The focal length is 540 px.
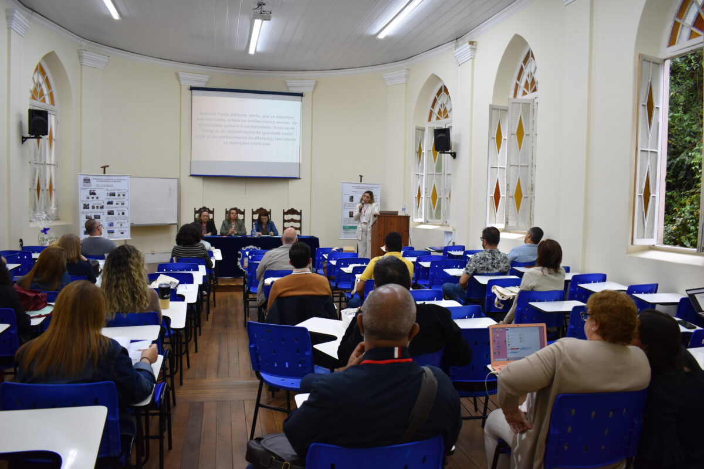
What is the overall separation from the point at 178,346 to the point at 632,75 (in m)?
5.20

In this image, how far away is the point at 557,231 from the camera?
274 inches

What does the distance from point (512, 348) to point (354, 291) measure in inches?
85.6

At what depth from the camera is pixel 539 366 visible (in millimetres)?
1959

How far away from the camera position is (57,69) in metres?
9.39

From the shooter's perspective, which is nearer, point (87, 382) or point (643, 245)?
point (87, 382)

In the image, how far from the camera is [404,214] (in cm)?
1094

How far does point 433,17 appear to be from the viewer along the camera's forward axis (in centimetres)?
838

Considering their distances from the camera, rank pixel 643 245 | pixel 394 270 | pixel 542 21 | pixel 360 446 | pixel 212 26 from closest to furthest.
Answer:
pixel 360 446
pixel 394 270
pixel 643 245
pixel 542 21
pixel 212 26

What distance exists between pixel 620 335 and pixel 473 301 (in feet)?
11.4

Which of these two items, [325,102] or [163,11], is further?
[325,102]

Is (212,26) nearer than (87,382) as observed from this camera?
No

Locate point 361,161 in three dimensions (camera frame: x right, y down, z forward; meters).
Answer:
(0.20, -1.64, 12.02)

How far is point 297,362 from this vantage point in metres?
3.01

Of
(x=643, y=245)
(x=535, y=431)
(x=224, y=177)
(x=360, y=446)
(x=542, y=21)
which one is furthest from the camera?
(x=224, y=177)

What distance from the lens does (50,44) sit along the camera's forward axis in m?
8.90

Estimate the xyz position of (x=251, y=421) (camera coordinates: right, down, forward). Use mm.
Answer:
(-671, 1251, 3570)

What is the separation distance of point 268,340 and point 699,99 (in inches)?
318

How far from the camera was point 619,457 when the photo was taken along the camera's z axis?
207 centimetres

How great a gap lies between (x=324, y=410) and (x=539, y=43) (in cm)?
708

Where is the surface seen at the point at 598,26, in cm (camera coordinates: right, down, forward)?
(282, -239, 614)

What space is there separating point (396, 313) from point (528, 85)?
23.9 ft

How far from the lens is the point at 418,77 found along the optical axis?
10.8 metres
